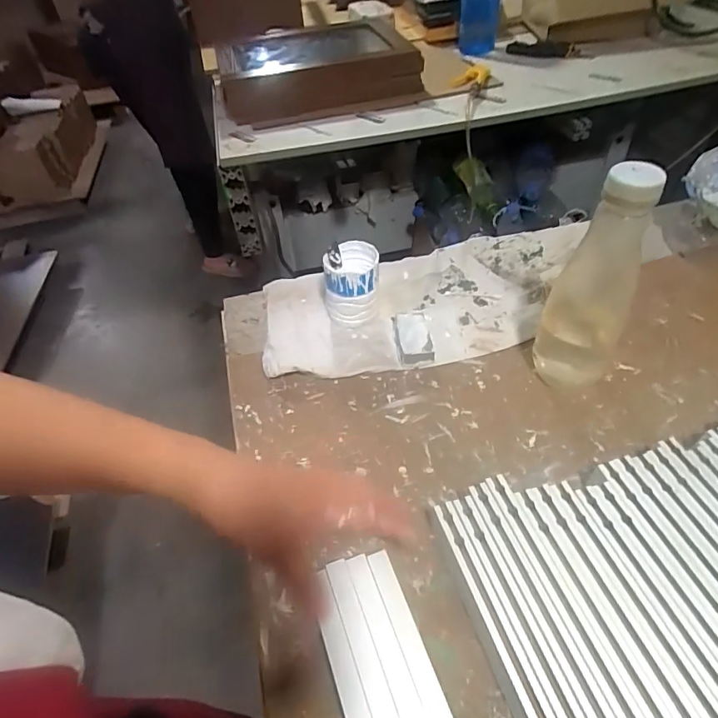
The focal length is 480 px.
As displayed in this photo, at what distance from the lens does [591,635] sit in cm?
33.7

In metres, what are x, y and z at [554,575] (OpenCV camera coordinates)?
(0.147, 0.162, 0.356)

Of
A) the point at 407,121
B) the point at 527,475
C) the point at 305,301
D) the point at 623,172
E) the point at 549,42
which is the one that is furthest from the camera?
the point at 549,42

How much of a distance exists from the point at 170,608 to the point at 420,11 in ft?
6.165

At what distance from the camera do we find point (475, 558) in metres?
0.362

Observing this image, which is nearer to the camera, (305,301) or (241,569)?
(305,301)

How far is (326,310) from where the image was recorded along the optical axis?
1.996ft

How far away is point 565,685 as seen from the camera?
0.326 m

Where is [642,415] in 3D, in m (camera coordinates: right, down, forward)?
(0.286, 0.057, 0.480)

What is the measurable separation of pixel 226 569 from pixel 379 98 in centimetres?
133.6

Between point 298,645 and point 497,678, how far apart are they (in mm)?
145

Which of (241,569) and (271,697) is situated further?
(241,569)

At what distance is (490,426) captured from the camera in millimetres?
481

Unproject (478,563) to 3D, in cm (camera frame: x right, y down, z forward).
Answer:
(9.1, 15.6, 36.1)

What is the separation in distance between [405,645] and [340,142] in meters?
1.007

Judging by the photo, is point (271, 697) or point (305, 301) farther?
point (305, 301)

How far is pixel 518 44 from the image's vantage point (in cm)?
135.4

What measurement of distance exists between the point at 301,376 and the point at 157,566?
1.146 meters

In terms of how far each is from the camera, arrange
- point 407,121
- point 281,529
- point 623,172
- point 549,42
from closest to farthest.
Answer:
1. point 281,529
2. point 623,172
3. point 407,121
4. point 549,42

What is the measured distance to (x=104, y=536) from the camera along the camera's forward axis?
1375mm

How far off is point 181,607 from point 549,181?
160.7 centimetres

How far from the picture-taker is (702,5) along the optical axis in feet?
4.043

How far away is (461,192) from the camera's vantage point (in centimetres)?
135.9
